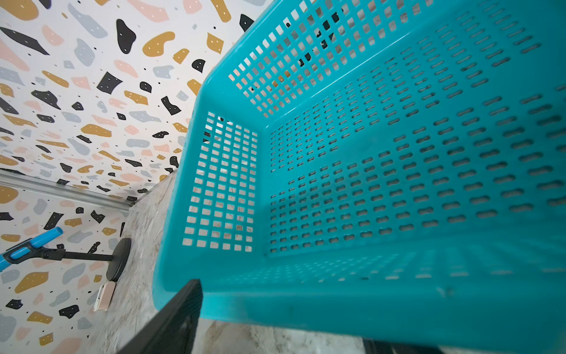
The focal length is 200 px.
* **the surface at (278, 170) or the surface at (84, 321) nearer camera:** surface at (278, 170)
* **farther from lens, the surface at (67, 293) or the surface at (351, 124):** surface at (67, 293)
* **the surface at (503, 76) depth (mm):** 147
